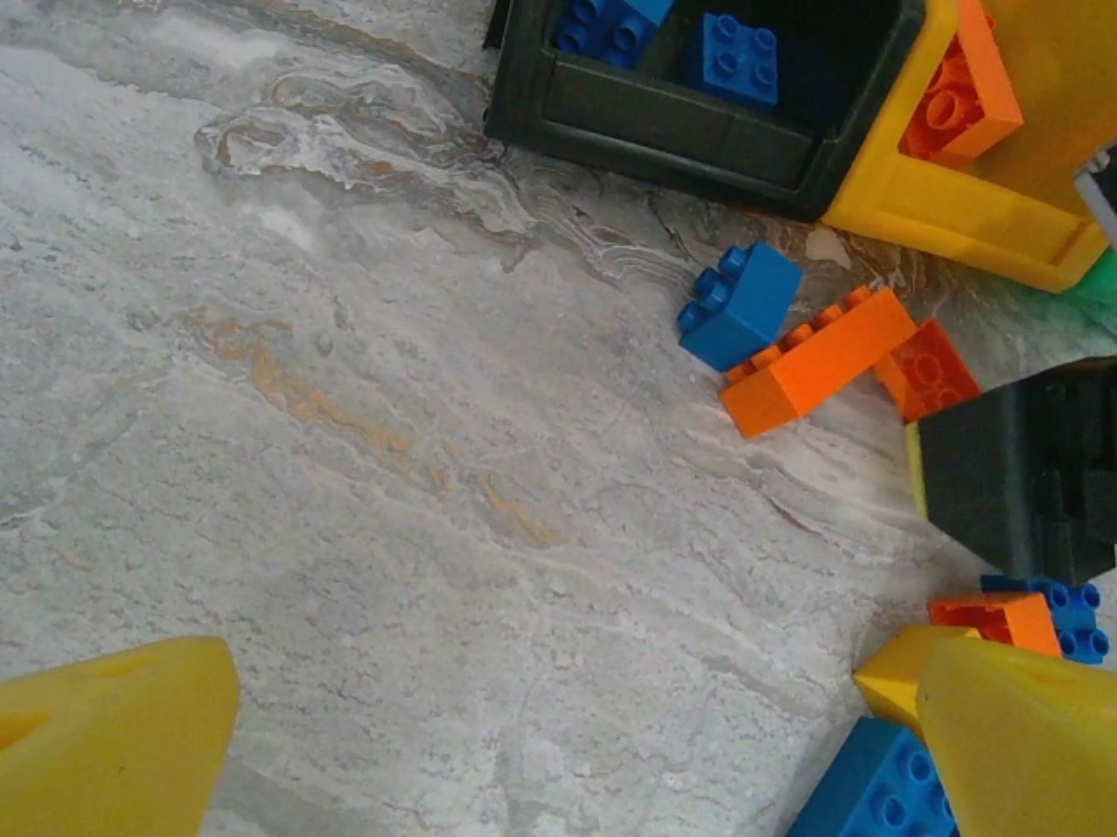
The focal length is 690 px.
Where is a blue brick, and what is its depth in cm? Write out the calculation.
Pixel: (735, 318)
Edges: (708, 363), (767, 246)
Size in the image = √((767 − 708)² + (363 − 246)²) = 131 px
Actual size ≈ 4.3 cm
Depth = focal length × actual size / size in the image = 690 × 4.3 / 131 = 22.6 cm
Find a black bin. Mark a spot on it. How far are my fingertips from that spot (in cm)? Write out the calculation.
Where the fingertips would meet: at (576, 677), depth ≈ 9.3 cm
Black bin: at (568, 105), depth ≈ 20.3 cm
Ahead = object depth − fingertip depth = 20.3 − 9.3 = 11.0 cm
Right of the fingertips ≈ -0.1 cm
Down from the fingertips ≈ -12.9 cm
Straight-line distance = √(ahead² + right² + down²) = √(11.0² + (-0.1)² + (-12.9)²) = 17.0 cm
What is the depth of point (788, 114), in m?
0.249
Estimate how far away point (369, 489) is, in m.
0.194
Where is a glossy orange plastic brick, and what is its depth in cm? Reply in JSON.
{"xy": [796, 374], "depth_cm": 21.5}
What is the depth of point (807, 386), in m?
0.215
